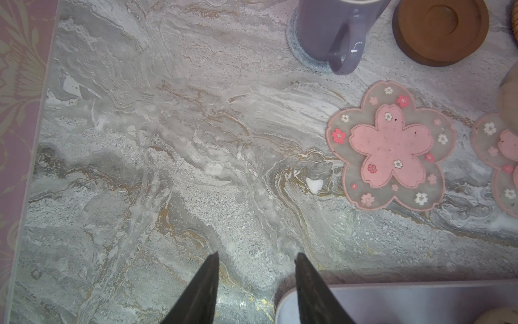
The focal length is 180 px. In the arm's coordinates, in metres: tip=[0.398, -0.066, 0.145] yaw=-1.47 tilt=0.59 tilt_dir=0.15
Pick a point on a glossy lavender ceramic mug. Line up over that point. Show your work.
Glossy lavender ceramic mug: at (335, 24)
Spot straight below the gripper: (259, 217)
Gap right in the image ≈ 0.075 m
Gap up in the image ≈ 0.177 m
Image right, in the arm's axes = (cos(yaw), sin(yaw)) = (cos(-1.47), sin(-1.47)) = (0.101, -0.995)
Image up, in the arm's axes = (-sin(yaw), cos(yaw)) = (0.995, 0.101)
Move = gap right * image right + gap up * image up = 0.075 * (0.101, -0.995) + 0.177 * (0.995, 0.101) = (0.184, -0.057) m
New position = tip + move = (0.398, -0.066) + (0.184, -0.057) = (0.582, -0.123) m
Length of the move = sqrt(0.184^2 + (-0.057)^2) = 0.193 m
Lined up before moving (within 0.02 m)? 0.193 >= 0.02, so no
